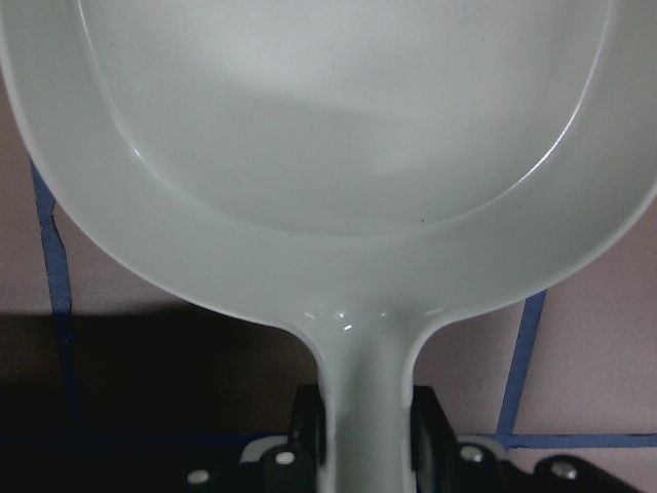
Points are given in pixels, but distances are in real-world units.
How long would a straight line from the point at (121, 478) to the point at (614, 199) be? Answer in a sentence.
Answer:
distance from the point at (121, 478) to the point at (614, 199) is roughly 276 mm
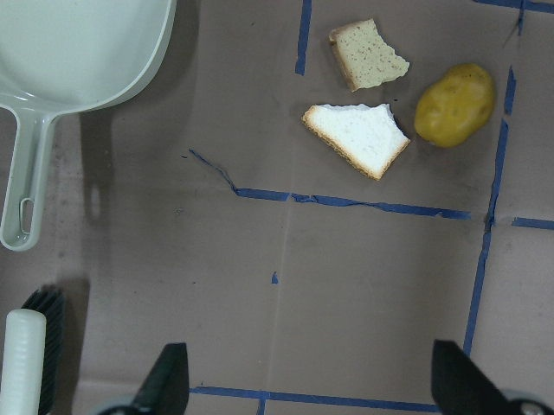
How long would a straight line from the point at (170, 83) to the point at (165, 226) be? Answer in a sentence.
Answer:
distance from the point at (170, 83) to the point at (165, 226) is roughly 157 mm
